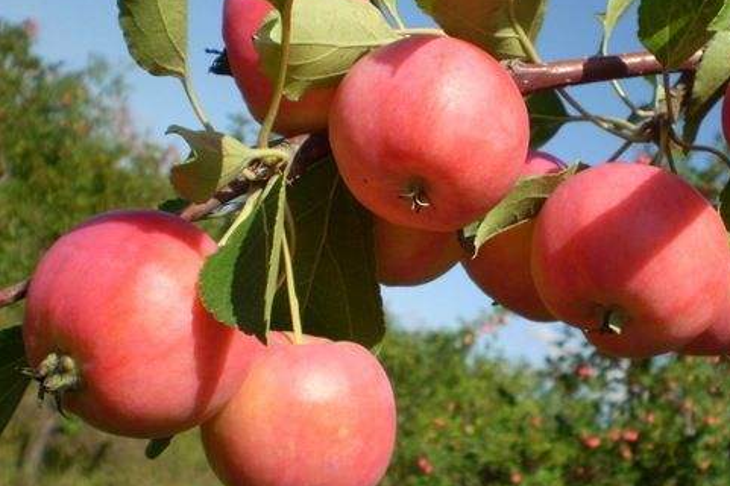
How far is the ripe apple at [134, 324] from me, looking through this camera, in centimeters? 40.1 cm
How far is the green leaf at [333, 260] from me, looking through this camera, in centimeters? 48.1 cm
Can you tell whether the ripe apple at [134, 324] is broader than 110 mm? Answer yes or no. No
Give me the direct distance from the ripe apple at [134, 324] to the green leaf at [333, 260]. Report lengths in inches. 3.7 in
